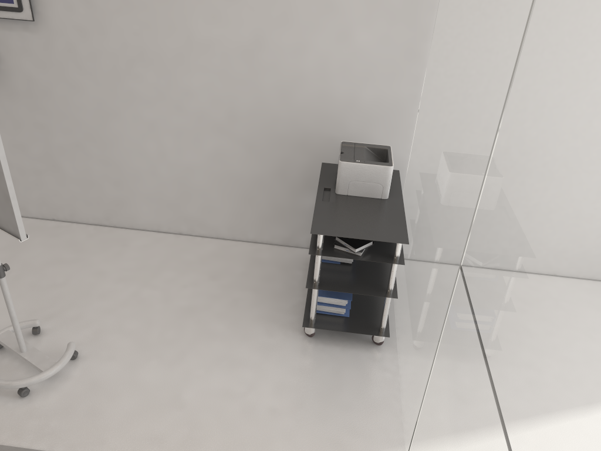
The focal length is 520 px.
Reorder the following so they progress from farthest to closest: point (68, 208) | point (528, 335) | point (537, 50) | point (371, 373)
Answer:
1. point (68, 208)
2. point (371, 373)
3. point (537, 50)
4. point (528, 335)

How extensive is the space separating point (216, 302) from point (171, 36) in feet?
6.17

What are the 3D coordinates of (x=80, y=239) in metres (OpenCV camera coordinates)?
(-1.81, 0.12, 4.28)

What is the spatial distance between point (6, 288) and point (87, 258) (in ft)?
4.07

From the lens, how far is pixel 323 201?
10.9 feet

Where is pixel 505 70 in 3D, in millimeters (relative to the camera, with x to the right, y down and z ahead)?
(694, -525, 1760)

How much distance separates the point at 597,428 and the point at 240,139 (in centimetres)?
329

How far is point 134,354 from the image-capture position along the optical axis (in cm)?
326

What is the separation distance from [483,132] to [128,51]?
2709 millimetres

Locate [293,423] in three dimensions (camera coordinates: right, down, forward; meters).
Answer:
(-0.04, 1.10, 2.90)

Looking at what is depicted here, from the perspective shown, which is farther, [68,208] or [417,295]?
[68,208]

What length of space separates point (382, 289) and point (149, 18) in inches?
94.1

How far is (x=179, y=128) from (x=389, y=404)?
2.45 metres

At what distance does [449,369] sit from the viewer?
2.06 meters

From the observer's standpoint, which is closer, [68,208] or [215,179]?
[215,179]

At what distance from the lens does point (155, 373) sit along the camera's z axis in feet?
10.3

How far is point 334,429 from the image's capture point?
2886 millimetres

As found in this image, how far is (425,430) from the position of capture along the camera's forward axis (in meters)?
2.38

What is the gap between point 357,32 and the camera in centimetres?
345

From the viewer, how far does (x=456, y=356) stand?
6.50ft

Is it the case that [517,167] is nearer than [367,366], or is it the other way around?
[517,167]

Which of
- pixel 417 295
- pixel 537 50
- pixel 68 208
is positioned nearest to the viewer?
pixel 537 50

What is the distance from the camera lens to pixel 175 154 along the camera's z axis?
160 inches
